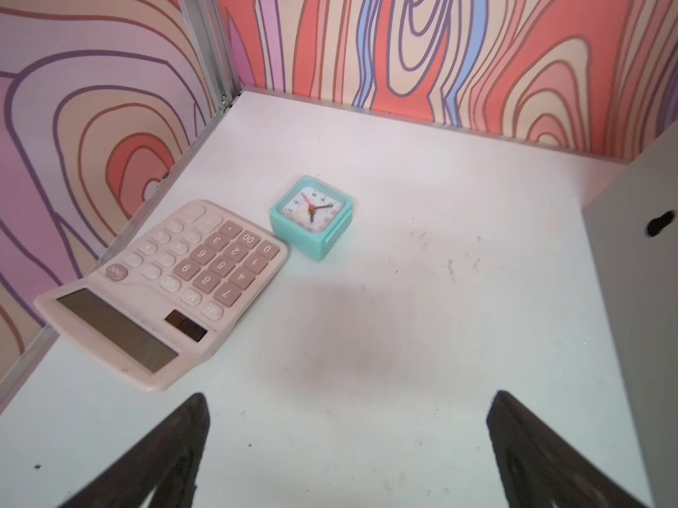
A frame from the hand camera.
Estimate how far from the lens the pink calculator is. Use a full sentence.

The distance from the camera to the pink calculator is 8 inches.

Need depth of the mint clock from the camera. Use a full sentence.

As far as I can tell, the mint clock is 11 inches from the camera.

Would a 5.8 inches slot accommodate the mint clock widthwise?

Yes

